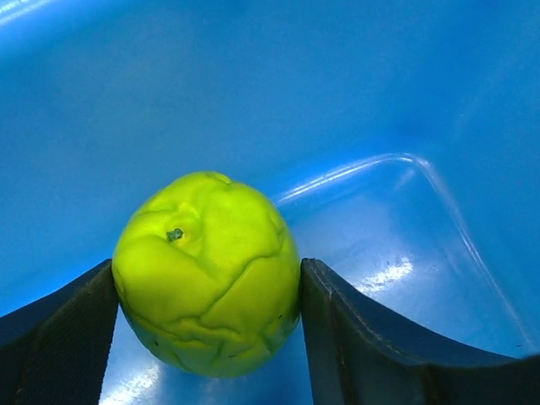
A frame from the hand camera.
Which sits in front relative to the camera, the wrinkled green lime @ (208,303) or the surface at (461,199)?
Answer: the wrinkled green lime @ (208,303)
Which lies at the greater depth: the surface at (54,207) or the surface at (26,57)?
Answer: the surface at (54,207)
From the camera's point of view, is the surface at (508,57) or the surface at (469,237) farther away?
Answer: the surface at (469,237)
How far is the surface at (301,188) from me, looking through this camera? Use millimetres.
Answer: 187 mm
